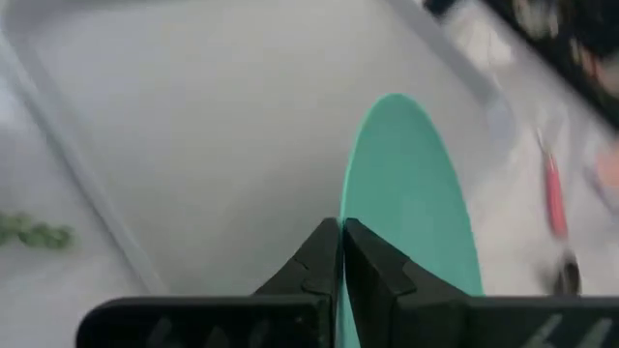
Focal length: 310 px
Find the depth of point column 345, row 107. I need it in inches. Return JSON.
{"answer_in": 13.2}
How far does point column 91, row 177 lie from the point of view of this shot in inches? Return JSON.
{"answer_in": 8.3}
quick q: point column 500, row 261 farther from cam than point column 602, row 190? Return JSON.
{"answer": false}
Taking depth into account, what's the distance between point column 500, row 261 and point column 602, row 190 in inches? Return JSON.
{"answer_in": 10.7}
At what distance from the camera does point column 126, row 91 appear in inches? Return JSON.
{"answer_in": 9.9}
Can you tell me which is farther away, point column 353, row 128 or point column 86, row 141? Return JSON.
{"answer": "point column 353, row 128"}
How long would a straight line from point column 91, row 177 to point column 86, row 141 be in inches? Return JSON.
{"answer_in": 1.1}
